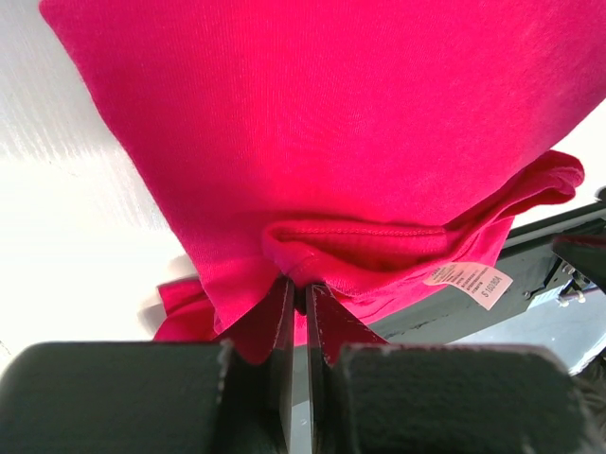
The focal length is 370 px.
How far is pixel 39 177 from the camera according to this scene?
0.16 metres

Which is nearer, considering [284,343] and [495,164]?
[284,343]

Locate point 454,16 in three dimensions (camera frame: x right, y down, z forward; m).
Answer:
(0.045, -0.063, 0.102)

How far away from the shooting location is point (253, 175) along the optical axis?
126 millimetres

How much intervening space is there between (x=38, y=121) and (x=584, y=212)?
0.47 m

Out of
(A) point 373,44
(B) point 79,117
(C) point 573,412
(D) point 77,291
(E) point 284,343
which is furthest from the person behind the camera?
(D) point 77,291

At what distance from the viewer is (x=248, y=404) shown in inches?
2.08

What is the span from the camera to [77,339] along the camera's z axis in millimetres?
223

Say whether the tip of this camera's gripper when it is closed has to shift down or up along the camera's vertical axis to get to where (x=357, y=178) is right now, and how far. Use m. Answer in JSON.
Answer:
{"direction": "up", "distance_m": 0.040}

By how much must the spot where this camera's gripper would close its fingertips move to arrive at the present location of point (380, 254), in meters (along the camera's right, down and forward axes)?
(0.036, -0.011, 0.006)

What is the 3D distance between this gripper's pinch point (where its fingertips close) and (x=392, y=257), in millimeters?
44

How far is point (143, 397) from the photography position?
1.24 inches

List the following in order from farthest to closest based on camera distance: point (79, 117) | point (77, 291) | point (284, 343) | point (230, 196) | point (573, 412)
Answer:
1. point (77, 291)
2. point (79, 117)
3. point (230, 196)
4. point (284, 343)
5. point (573, 412)

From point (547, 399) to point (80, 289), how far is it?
0.22 meters

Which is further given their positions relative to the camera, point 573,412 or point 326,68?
point 326,68

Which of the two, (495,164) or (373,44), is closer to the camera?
(373,44)

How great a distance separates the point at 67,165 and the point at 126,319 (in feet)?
0.35

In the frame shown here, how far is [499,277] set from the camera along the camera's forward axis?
0.18 meters

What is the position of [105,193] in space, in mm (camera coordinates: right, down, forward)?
(-89, -22, 174)

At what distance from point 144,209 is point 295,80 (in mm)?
115

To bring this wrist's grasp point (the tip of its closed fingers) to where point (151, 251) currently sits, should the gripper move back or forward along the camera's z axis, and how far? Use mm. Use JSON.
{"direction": "forward", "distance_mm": 54}

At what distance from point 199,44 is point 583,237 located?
0.661 ft

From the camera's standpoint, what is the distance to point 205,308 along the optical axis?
0.738ft

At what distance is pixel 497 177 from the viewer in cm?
16.0

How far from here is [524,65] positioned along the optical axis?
0.398 feet

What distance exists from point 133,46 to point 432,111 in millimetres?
93

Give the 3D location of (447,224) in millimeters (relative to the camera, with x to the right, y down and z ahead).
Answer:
(70, -7, 172)
